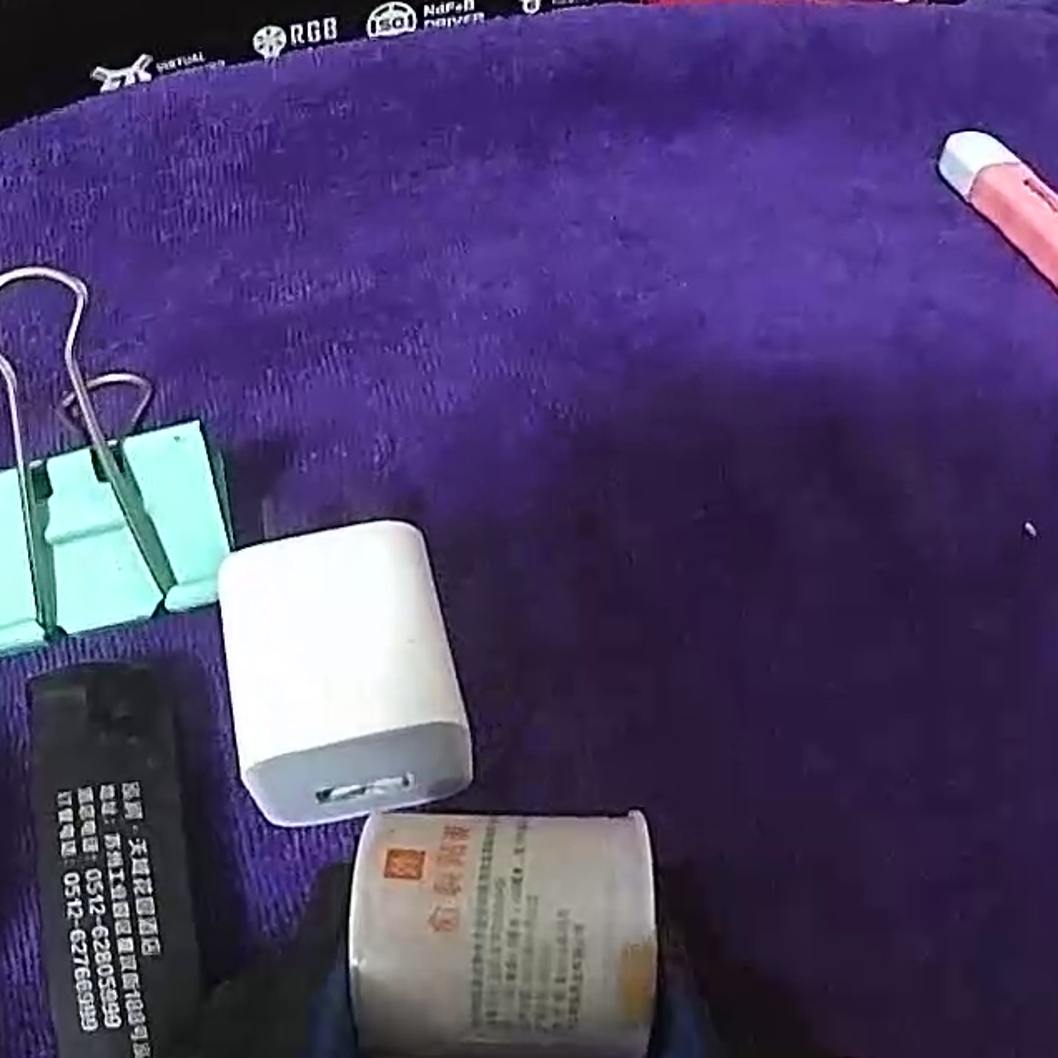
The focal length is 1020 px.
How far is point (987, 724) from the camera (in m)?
0.139
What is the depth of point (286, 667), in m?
0.115
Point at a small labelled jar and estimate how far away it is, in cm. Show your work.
Position in the image: (503, 939)
Endpoints: (348, 940), (659, 943)
Size in the image = √((659 − 348)² + (943 − 940)²) = 311 px
Real size ≈ 3.1 cm
Depth = focal length × real size ÷ size in the image = 1020 × 3.1 ÷ 311 = 10.2 cm
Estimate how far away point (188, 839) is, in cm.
12.3
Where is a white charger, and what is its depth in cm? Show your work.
Position in the image: (345, 672)
Endpoints: (228, 699), (452, 650)
Size in the image = √((452 − 228)² + (699 − 650)²) = 229 px
Real size ≈ 2.7 cm
Depth = focal length × real size ÷ size in the image = 1020 × 2.7 ÷ 229 = 12.0 cm
